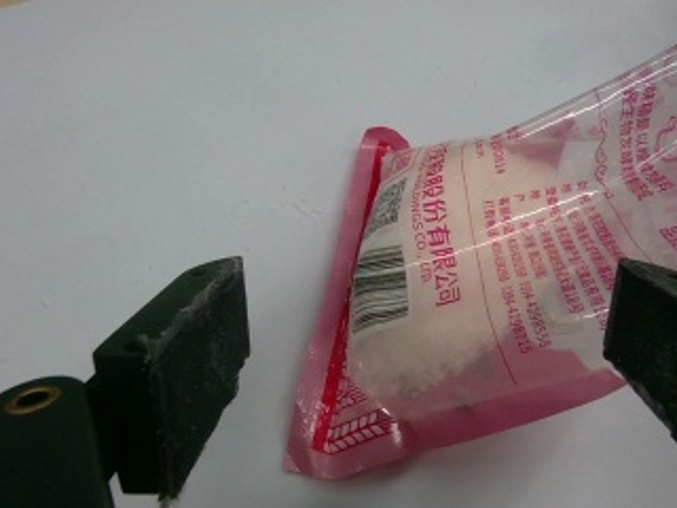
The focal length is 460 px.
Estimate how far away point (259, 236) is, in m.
0.201
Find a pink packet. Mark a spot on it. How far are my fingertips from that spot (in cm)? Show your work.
Where the fingertips would meet: pixel (428, 280), depth ≈ 11.2 cm
Pink packet: pixel (671, 174), depth ≈ 14.0 cm
Ahead = object depth - fingertip depth = 14.0 - 11.2 = 2.8 cm
Right of the fingertips ≈ 7.7 cm
Down from the fingertips ≈ -3.1 cm
Distance = √(ahead² + right² + down²) = √(2.8² + 7.7² + (-3.1)²) = 8.8 cm
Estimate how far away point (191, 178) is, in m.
0.218
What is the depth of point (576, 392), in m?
0.124
